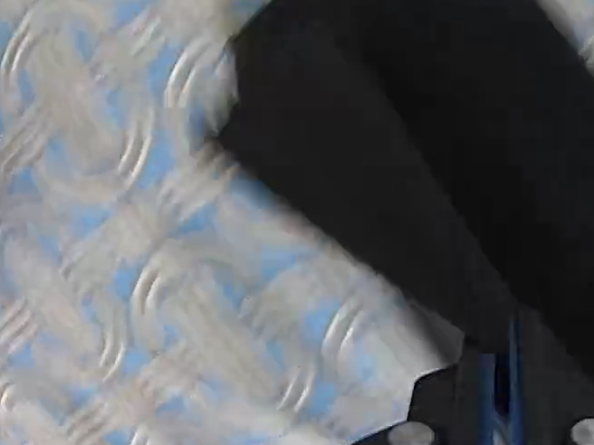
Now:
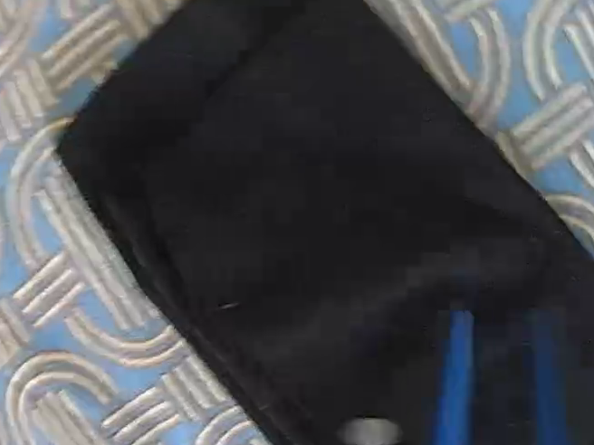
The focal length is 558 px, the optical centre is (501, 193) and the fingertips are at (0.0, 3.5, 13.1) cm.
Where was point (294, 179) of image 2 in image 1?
[429, 89]
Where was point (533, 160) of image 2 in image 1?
out of view
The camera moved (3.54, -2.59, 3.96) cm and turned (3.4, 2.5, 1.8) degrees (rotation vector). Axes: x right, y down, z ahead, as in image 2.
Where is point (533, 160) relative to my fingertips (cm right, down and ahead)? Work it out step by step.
Match in image 1: out of view, so can't triangulate
Depth: about 19.0 cm
Right of the camera = (x - centre x) * depth / focal length = (533 - 501) * 19.0 / 558 = 1.1 cm
Down from the camera = (y - centre y) * depth / focal length = (160 - 193) * 19.0 / 558 = -1.1 cm
Offset = (right, down, depth) - fingertips = (1.1, -1.1, 19.0) - (0.0, 3.5, 13.1) = (1.1, -4.6, 5.9) cm
If I closed now, would that point be between the fingertips? no
